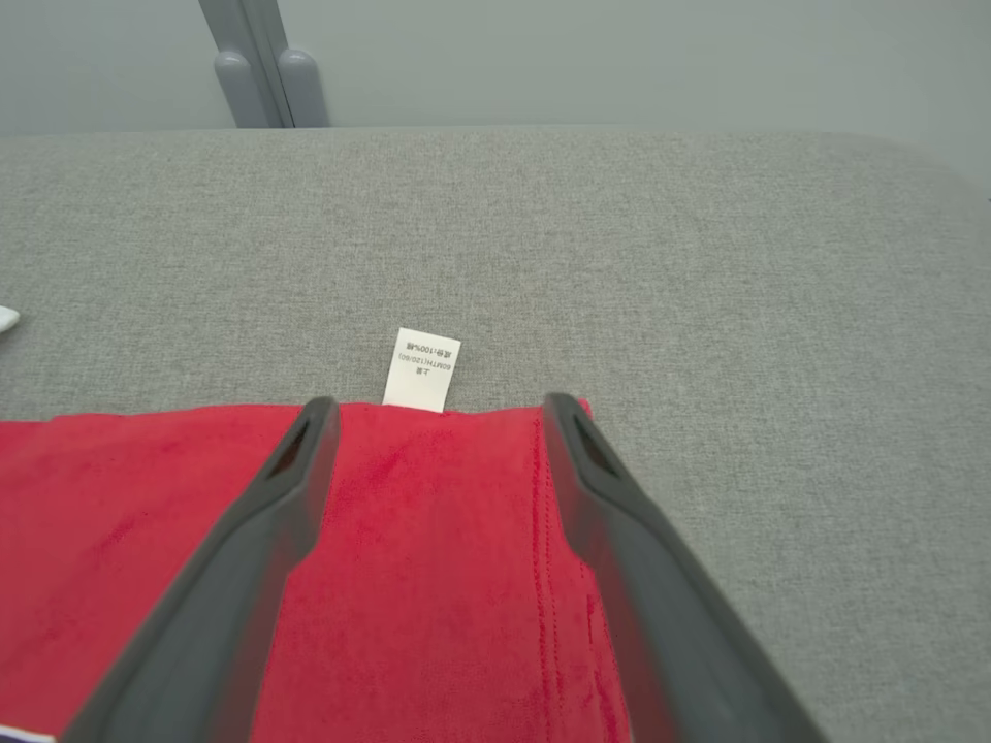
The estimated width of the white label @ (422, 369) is 26mm.
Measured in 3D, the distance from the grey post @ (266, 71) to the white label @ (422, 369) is 485mm.
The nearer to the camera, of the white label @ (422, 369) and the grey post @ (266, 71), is the white label.
